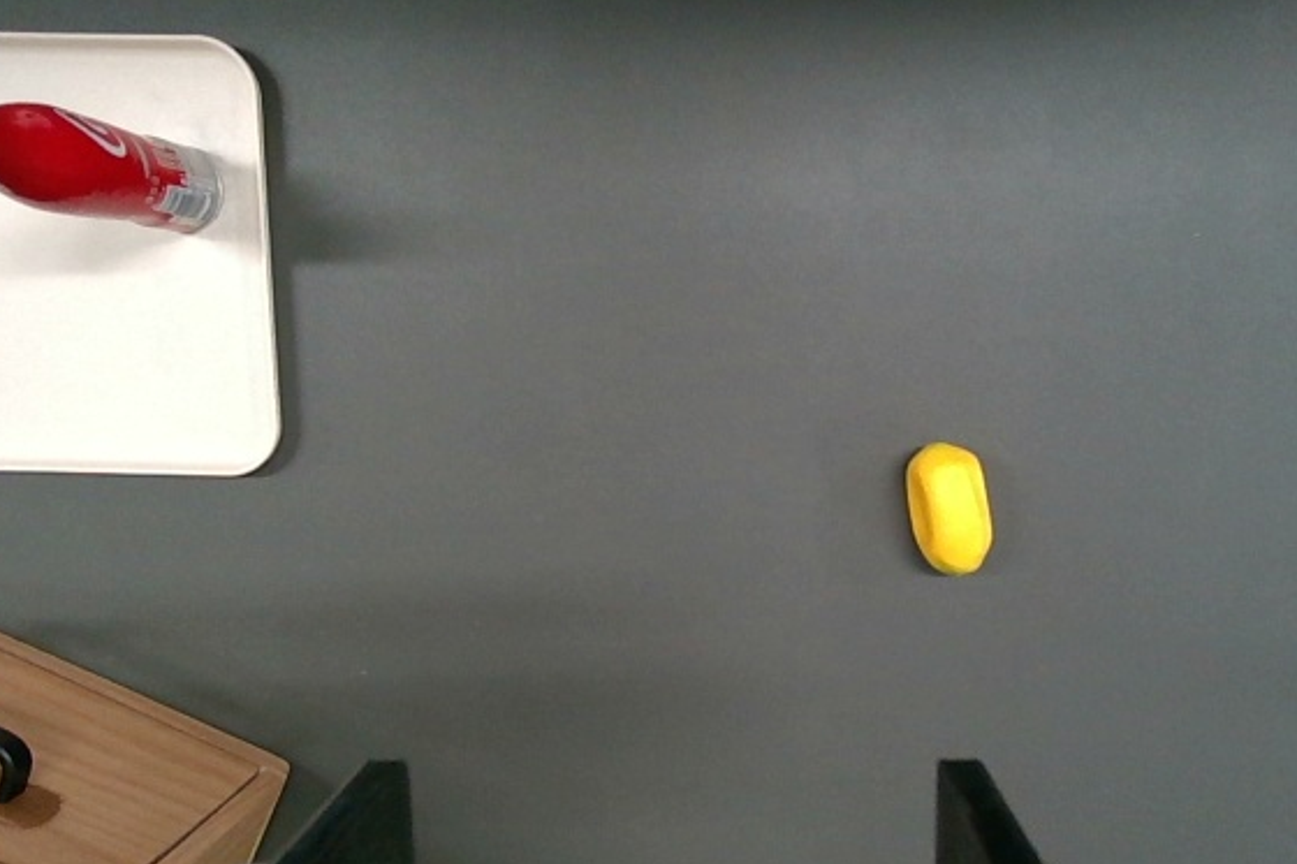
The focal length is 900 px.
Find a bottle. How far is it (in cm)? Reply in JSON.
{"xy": [56, 158], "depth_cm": 42.8}
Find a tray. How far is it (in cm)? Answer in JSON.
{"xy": [123, 337], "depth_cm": 56.7}
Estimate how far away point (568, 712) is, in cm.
60.2
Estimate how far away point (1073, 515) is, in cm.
57.5
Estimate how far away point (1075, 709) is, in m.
0.596
